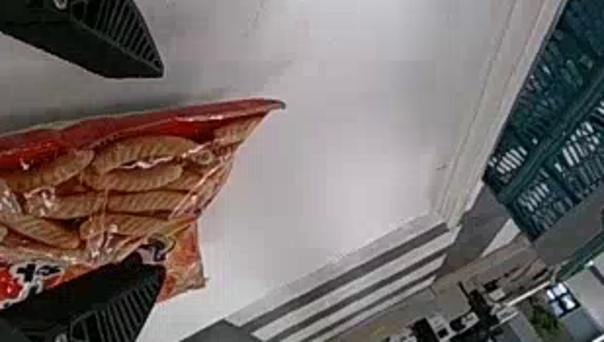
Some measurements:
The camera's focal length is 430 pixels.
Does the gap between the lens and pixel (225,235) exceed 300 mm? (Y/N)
Y
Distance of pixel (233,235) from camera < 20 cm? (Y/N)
N
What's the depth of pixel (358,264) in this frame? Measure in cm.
about 360.5 cm
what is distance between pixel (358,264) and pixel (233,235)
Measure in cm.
about 332.2 cm
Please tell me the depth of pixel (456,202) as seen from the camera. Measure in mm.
about 536 mm
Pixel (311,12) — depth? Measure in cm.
about 23.7 cm
